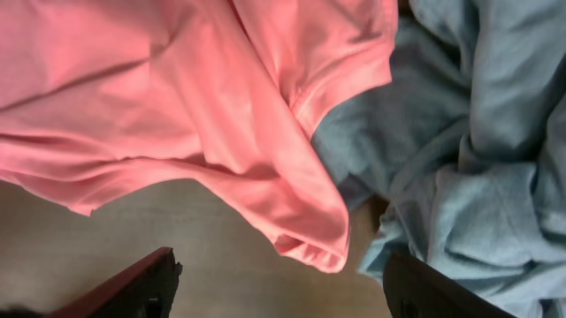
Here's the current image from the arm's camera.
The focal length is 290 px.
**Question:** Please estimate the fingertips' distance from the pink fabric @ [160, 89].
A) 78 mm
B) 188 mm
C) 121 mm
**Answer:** B) 188 mm

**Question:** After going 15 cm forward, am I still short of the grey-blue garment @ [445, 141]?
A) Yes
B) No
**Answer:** B) No

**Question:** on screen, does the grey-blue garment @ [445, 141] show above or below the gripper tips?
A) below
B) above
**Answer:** B) above

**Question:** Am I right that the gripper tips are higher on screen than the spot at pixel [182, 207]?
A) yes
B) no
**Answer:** B) no

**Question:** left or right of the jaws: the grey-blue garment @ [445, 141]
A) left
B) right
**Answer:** B) right

